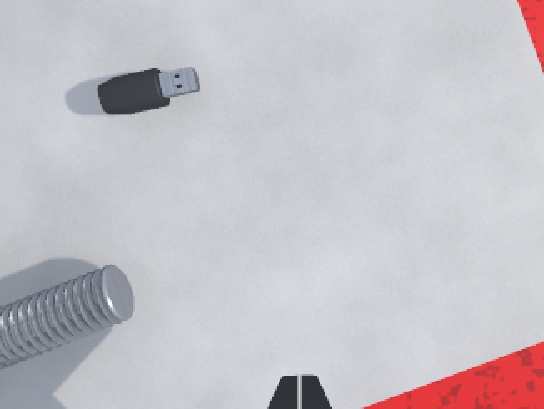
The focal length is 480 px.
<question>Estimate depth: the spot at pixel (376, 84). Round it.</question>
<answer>17 cm</answer>
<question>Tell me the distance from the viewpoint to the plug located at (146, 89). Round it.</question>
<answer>16 cm</answer>
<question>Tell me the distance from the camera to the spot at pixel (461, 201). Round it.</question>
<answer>17 cm</answer>
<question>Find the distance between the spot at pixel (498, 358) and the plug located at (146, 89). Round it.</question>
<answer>16 cm</answer>
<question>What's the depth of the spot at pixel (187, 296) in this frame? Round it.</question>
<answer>18 cm</answer>
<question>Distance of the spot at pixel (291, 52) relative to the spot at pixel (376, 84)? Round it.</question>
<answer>3 cm</answer>
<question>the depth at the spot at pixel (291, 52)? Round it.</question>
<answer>17 cm</answer>
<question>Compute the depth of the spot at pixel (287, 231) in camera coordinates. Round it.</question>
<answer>18 cm</answer>
